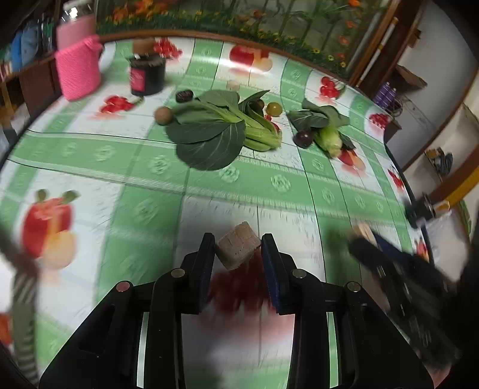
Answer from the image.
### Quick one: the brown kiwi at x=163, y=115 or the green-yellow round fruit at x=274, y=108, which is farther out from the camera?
the green-yellow round fruit

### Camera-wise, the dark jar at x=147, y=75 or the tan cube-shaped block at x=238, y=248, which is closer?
the tan cube-shaped block

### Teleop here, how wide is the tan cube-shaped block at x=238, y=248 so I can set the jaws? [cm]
2.7 centimeters

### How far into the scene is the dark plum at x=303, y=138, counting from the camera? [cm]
23.7 centimeters

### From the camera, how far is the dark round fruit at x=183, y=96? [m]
0.223 meters

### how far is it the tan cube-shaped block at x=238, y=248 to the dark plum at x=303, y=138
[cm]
19.6 centimeters

